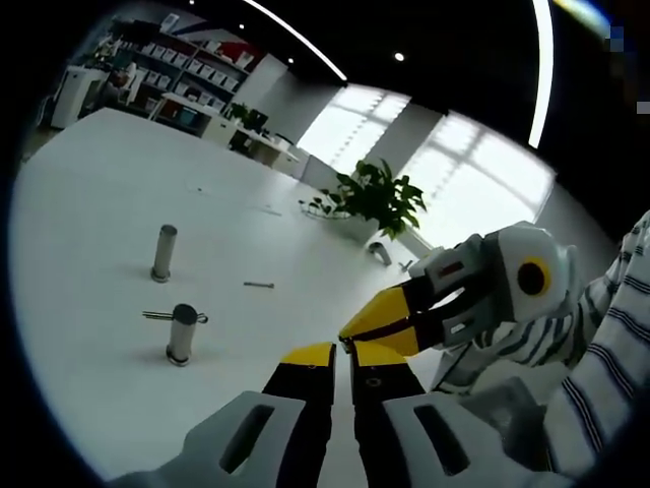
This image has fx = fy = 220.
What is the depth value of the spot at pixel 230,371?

approximately 6.4 inches

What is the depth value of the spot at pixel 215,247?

approximately 11.8 inches

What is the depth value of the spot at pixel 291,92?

approximately 174.9 inches

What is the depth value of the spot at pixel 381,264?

approximately 33.7 inches

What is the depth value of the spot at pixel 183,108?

approximately 111.5 inches

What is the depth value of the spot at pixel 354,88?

approximately 135.7 inches

